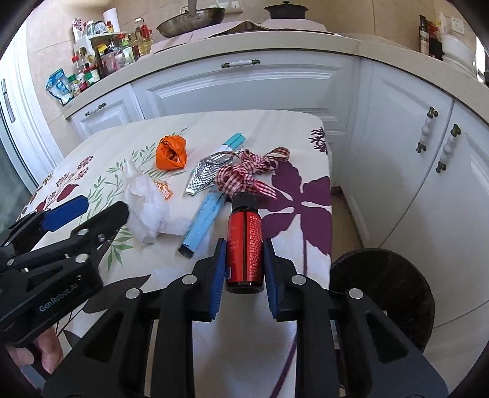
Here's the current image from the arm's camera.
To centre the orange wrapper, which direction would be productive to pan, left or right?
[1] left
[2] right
1
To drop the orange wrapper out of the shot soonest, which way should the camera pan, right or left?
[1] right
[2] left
1
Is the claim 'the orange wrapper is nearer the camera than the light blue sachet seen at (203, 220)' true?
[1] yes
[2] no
2
